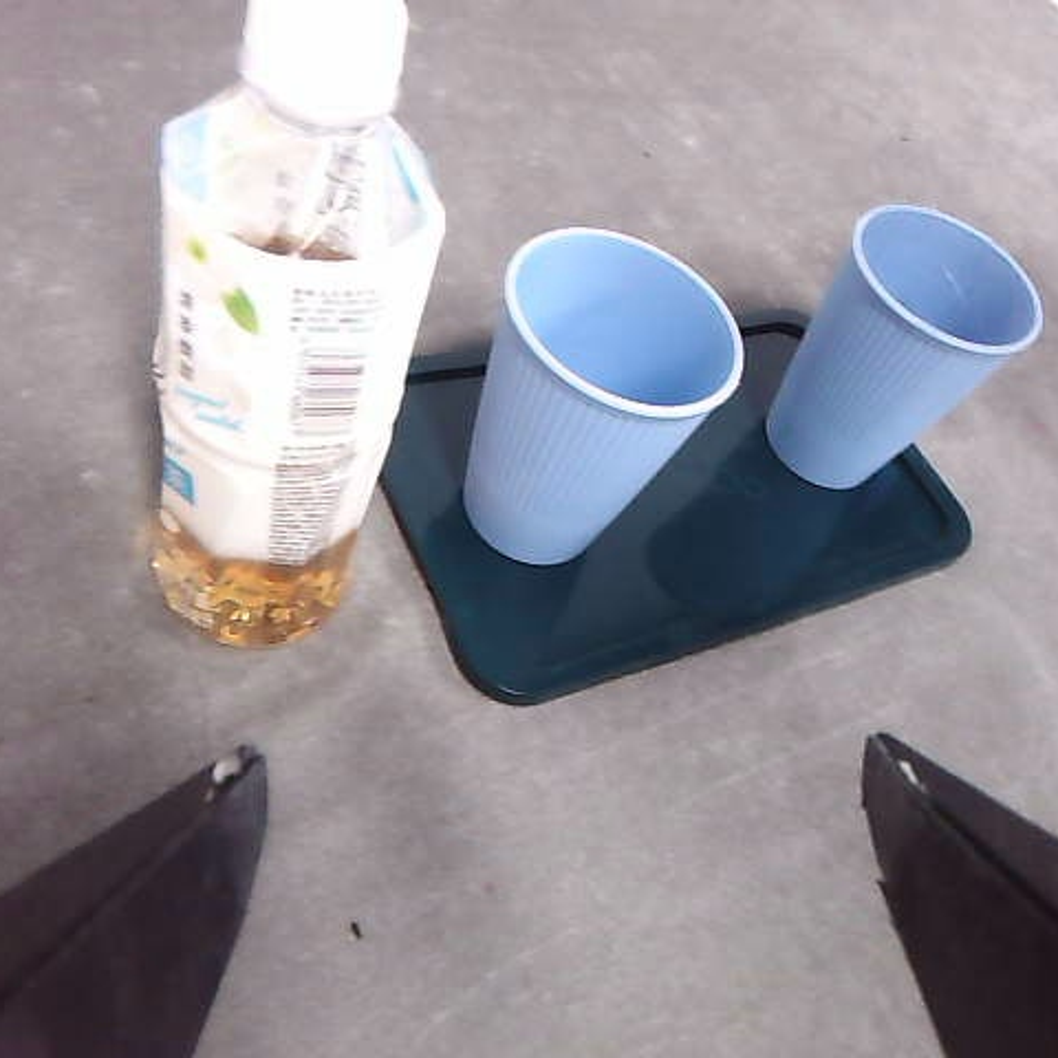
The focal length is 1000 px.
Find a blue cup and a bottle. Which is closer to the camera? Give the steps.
Blue cup: at (618, 351), depth ≈ 37.3 cm
Bottle: at (303, 210), depth ≈ 21.2 cm
Depths: 21.2 < 37.3
Closer: bottle
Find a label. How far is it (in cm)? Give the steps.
Location: (278, 351)
Edges: (160, 330), (406, 359)
Span in pixels = sqrt((406 - 160)^2 + (359 - 330)^2) = 248 px
Physical span ≈ 5.7 cm
Depth = focal length * physical span / span in pixels = 1000 * 5.7 / 248 = 23.0 cm
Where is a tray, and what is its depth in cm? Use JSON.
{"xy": [730, 549], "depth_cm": 42.3}
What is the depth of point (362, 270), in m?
0.212
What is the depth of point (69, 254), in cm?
40.6
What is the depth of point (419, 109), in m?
0.535
